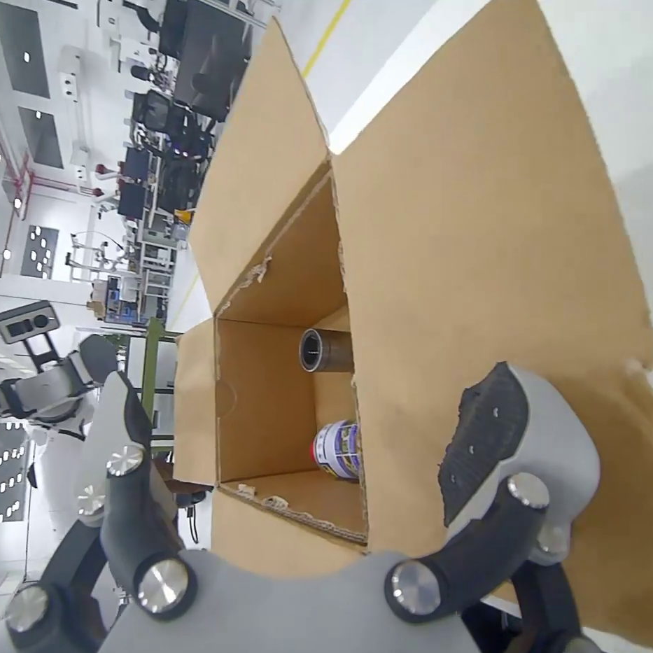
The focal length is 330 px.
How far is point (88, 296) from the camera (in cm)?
533.0
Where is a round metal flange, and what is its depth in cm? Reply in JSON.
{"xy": [523, 486], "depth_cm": 6.9}
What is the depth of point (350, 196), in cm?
19.3
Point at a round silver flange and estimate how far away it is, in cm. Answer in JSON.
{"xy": [29, 604], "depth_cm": 5.9}
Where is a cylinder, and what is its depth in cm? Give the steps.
Pixel: (334, 450)
Edges: (335, 422), (335, 476)
Apparent size = 476 - 422 = 54 px
Physical size ~ 6.1 cm
Distance = focal length * physical size / apparent size = 330 * 6.1 / 54 = 37.3 cm
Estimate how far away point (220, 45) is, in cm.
269.6
